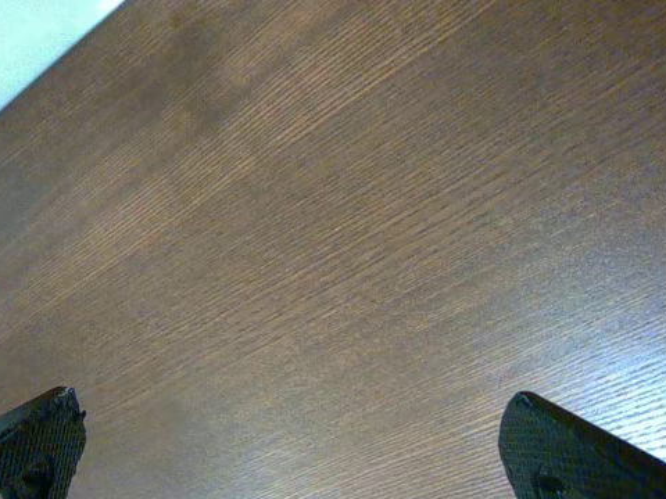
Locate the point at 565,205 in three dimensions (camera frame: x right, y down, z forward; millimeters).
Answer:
(127, -24, 260)

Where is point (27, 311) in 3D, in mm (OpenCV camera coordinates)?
(-239, 49, 330)

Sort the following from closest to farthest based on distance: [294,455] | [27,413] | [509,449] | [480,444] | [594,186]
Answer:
1. [27,413]
2. [509,449]
3. [594,186]
4. [480,444]
5. [294,455]

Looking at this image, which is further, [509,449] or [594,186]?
[594,186]

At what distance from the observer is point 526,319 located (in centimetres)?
26.8

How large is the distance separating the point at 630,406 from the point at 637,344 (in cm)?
3.6

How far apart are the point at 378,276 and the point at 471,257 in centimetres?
5.5

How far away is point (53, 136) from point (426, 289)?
0.285 m

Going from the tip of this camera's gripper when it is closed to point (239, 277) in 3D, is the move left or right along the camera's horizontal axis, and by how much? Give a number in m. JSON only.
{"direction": "left", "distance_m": 0.054}

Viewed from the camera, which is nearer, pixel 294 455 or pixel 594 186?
pixel 594 186

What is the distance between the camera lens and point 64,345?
1.070 feet

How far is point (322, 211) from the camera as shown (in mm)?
283

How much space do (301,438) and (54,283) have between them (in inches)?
8.52

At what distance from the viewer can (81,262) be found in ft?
1.041

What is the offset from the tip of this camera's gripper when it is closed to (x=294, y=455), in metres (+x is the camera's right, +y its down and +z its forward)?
(-0.017, 0.104, 0.207)

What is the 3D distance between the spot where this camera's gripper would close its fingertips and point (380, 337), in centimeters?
19.4

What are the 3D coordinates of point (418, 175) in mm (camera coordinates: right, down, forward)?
(50, -44, 271)

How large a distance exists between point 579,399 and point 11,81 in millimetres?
425

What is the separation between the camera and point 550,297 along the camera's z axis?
0.265m

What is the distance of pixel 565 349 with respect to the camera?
266mm

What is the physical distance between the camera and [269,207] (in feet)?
0.947

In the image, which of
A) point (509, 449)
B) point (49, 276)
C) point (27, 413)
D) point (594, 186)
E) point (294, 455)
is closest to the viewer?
point (27, 413)

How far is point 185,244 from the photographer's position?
30.1 centimetres

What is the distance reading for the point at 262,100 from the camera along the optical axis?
0.929 ft

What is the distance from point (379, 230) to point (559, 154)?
10.6cm

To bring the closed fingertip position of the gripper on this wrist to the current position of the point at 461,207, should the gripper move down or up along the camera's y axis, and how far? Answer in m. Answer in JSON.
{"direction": "up", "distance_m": 0.059}

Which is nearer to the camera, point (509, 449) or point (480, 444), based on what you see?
point (509, 449)
